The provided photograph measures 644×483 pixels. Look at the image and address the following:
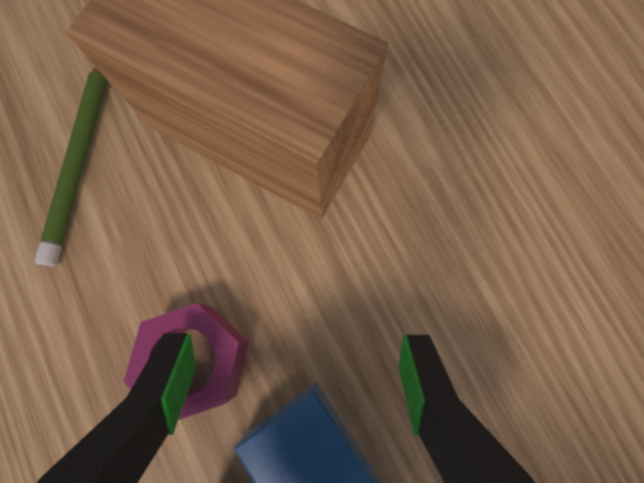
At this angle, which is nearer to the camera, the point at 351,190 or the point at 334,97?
the point at 334,97

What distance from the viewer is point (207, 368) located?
17.8 cm

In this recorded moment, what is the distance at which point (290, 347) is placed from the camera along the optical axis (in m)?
0.18

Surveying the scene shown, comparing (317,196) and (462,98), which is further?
(462,98)

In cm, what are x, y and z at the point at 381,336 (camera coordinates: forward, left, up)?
(17.9, -2.5, -4.0)

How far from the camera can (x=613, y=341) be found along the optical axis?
177 mm

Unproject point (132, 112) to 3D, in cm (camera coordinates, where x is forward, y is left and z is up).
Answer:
(20.3, 9.0, 6.1)

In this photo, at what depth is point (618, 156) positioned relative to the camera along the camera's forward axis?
0.19m

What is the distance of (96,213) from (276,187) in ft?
0.28

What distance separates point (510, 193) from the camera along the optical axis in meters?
0.19

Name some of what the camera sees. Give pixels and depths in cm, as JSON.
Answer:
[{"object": "block", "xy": [304, 446], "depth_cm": 14.7}, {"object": "pen", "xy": [71, 170], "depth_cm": 18.9}, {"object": "nut", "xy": [221, 341], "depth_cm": 16.0}]

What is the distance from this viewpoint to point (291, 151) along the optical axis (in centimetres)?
12.9

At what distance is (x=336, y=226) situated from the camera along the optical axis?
0.621 feet

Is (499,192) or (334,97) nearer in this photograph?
(334,97)

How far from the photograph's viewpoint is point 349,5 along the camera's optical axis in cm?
21.2

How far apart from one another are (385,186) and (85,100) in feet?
0.47

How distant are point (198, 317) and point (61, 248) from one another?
78 millimetres

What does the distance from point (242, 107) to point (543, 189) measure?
0.453 ft
